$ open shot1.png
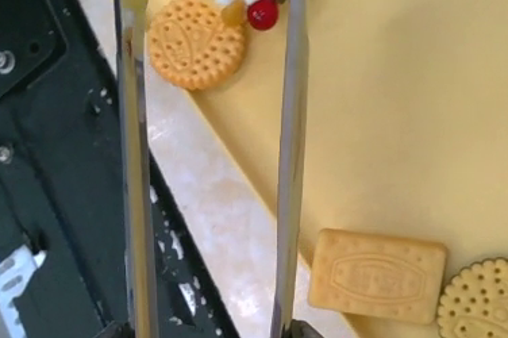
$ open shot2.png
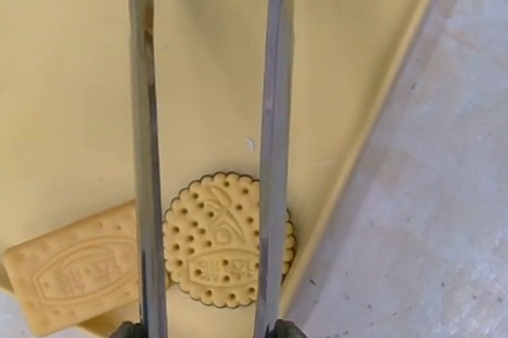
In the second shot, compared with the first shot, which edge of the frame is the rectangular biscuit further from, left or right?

right

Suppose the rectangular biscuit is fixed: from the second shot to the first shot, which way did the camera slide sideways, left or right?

left

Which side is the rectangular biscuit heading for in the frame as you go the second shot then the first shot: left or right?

right

